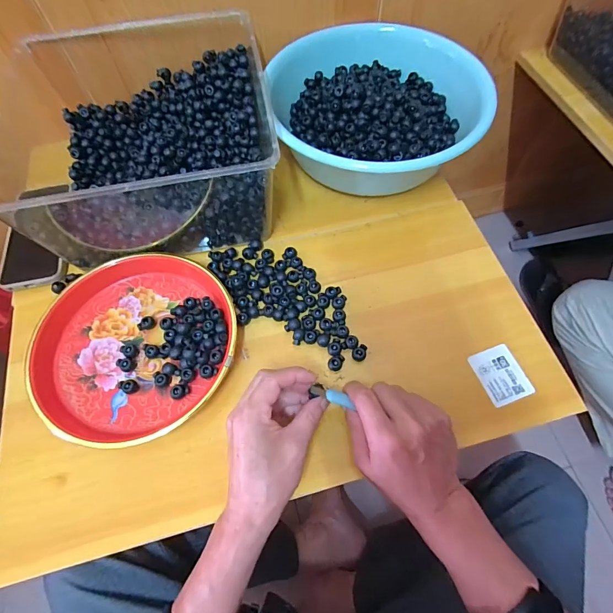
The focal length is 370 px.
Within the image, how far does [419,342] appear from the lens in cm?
42.5

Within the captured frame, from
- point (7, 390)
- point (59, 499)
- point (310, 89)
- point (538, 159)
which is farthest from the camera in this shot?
point (538, 159)

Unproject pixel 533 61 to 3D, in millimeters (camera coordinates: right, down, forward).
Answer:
(371, -400, 607)

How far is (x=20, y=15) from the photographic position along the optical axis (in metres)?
0.423

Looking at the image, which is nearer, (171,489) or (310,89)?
(171,489)

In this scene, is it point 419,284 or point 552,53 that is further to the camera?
point 552,53

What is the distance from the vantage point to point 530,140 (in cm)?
83.3

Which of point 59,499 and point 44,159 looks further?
point 44,159

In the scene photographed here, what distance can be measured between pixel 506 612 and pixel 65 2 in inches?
28.94

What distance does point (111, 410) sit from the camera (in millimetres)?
390

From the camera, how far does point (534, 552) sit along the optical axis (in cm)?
46.1

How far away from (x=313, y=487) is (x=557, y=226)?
91.0cm

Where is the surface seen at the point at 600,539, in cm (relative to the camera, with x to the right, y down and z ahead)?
(56.4, 44.8, 71.2)

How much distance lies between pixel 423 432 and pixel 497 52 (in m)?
0.638

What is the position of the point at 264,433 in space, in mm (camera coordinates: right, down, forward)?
(-35, 106, 310)

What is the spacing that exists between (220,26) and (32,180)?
34.2 centimetres

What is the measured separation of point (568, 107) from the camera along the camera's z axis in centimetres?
57.6

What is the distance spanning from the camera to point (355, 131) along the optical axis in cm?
47.9

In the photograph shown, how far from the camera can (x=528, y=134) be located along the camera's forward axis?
2.706 feet

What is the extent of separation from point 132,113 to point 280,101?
0.211 meters

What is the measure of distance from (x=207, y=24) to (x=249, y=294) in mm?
342

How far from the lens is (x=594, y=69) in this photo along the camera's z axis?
540 millimetres

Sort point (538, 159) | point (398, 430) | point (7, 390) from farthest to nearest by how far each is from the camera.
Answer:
point (538, 159) → point (7, 390) → point (398, 430)
